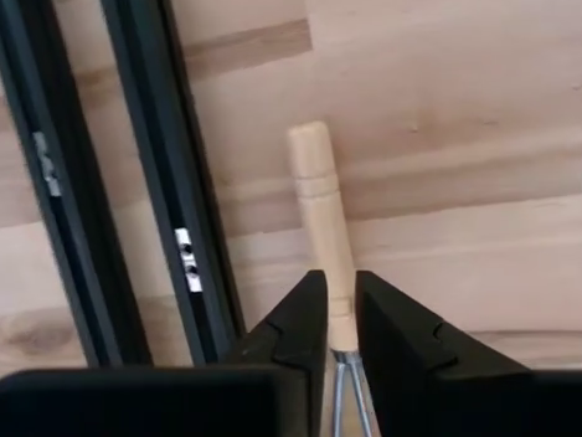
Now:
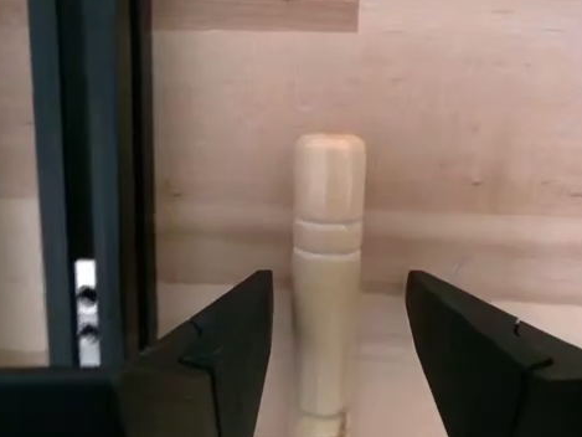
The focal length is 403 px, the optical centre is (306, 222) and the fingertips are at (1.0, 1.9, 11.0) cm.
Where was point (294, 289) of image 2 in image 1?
[303, 223]
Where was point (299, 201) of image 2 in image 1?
[294, 169]
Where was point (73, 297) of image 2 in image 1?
[179, 251]
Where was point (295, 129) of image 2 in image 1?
[288, 123]
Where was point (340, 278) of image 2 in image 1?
[328, 210]
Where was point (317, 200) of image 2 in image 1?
[302, 166]
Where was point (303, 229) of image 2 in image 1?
[300, 185]
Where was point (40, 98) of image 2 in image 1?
[139, 140]
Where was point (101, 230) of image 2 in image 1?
[186, 210]
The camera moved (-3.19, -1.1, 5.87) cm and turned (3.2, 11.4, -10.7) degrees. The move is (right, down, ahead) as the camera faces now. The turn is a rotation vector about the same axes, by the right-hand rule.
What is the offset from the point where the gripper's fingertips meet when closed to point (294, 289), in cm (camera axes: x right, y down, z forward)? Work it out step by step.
Match in image 1: (303, 223)
Lens distortion: small
Without the rotation = (303, 223) rotated by (-3.2, -11.4, 10.7) degrees = (220, 238)
Disparity in x = 220 - 294 = -74 px
Pixels from centre = 220 - 306 = -86 px
Depth = (focal length · move right - pixels from centre · move ahead) / disparity = (403 · (-3.19) - (-86) · 5.87) / (-74) = (-1285.57 - (-504.82)) / (-74) = -780.75 / (-74) = 10.6 cm
Right of the camera = (x - centre x) · depth / focal length = (294 - 306) · 10.6 / 403 = -0.3 cm
Down from the camera = (y - centre y) · depth / focal length = (289 - 222) · 10.6 / 403 = 1.8 cm
From the fingertips = (right, down, depth) - fingertips = (-0.3, 1.8, 10.6) - (1.0, 1.9, 11.0) = (-1.3, -0.1, -0.4) cm
Would closing now pinch that exact spot? yes
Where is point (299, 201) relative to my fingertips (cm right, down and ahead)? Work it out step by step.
Match in image 1: (294, 169)
Lens distortion: small
Without the rotation = (294, 169) rotated by (-3.2, -11.4, 10.7) degrees = (221, 182)
Disparity in x = 221 - 299 = -78 px
Pixels from centre = 221 - 306 = -85 px
Depth = (focal length · move right - pixels from centre · move ahead) / disparity = (403 · (-3.19) - (-85) · 5.87) / (-78) = (-1285.57 - (-498.95)) / (-78) = -786.62 / (-78) = 10.1 cm
Right of the camera = (x - centre x) · depth / focal length = (299 - 306) · 10.1 / 403 = -0.2 cm
Down from the camera = (y - centre y) · depth / focal length = (201 - 222) · 10.1 / 403 = -0.5 cm
From the fingertips = (right, down, depth) - fingertips = (-0.2, -0.5, 10.1) - (1.0, 1.9, 11.0) = (-1.2, -2.4, -0.9) cm
Would closing now pinch that exact spot? no
